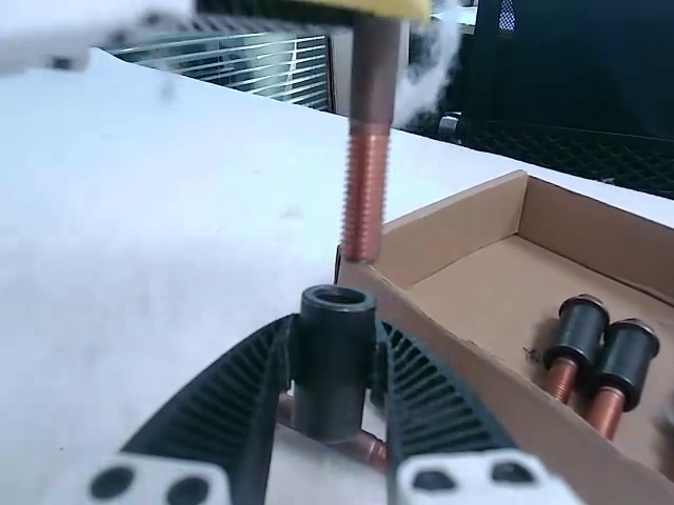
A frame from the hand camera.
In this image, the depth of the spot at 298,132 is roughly 47 centimeters.
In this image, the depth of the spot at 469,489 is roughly 7 centimeters.
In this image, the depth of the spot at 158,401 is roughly 19 centimeters.
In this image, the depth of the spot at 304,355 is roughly 12 centimeters.
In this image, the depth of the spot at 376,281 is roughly 20 centimeters.
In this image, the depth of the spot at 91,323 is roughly 22 centimeters.
